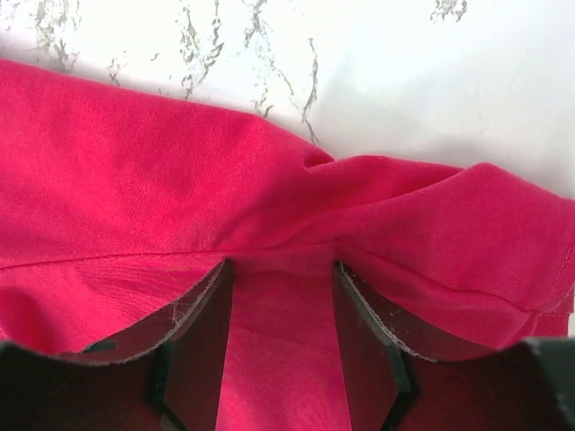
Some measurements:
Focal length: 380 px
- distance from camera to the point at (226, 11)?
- 138mm.
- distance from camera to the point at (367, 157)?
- 139mm.
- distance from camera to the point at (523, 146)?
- 150mm.
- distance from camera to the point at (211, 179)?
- 139mm.
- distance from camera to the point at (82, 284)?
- 145mm.
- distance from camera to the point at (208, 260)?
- 143mm.
